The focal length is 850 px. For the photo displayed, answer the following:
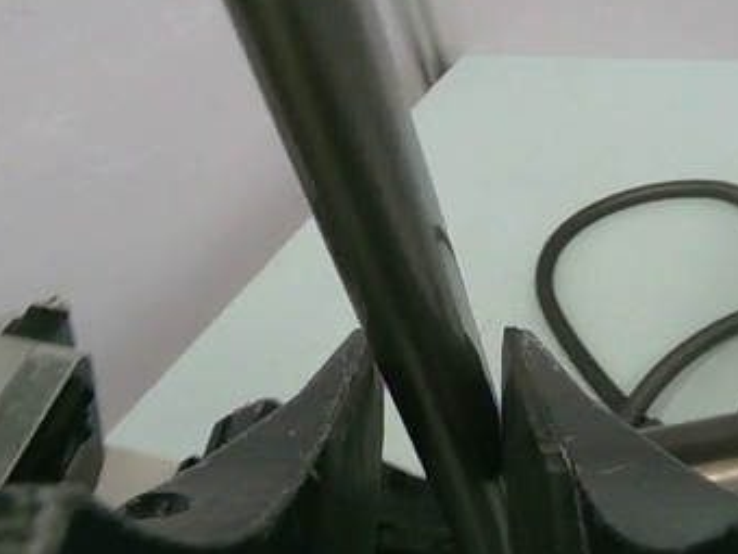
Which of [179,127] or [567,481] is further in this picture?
[179,127]

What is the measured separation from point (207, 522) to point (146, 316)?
71.4 centimetres

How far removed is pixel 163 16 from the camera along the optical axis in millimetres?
729

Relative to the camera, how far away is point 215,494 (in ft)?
0.27

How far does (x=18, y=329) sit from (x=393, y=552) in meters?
0.10

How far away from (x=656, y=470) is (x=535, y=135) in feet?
2.42

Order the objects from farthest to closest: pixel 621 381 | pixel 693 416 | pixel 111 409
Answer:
pixel 111 409 > pixel 621 381 > pixel 693 416

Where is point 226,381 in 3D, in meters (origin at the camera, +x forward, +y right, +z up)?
(0.679, -0.110, -0.081)

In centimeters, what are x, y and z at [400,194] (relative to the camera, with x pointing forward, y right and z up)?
(10.9, 0.4, 1.1)

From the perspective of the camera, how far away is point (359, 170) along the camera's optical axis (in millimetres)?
105

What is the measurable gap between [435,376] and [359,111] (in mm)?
43

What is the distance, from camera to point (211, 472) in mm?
91

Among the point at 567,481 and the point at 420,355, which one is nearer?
the point at 567,481

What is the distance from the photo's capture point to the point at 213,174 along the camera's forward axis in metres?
0.80

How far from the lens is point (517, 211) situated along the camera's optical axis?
28.26 inches

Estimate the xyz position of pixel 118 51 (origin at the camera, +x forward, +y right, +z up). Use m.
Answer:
(0.703, -0.202, 0.183)

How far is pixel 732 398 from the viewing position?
50.1 centimetres

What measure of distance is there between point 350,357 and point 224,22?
0.70m

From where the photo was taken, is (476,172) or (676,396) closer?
(676,396)

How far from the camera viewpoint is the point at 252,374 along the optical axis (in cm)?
67.5

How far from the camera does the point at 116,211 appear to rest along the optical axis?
0.73 metres

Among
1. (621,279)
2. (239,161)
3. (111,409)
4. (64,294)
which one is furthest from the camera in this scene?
(239,161)

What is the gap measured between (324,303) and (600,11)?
0.41m
